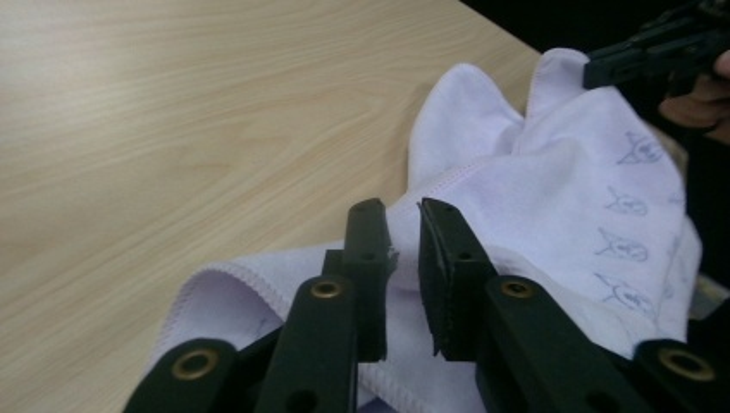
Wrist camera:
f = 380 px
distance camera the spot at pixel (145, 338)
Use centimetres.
13.0 cm.
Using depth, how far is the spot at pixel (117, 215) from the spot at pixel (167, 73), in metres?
0.105 m.
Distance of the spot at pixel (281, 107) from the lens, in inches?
9.2 in.
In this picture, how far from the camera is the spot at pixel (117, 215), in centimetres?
15.5 cm.
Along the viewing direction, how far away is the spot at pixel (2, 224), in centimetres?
13.8 cm.
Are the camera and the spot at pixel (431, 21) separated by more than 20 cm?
Yes.
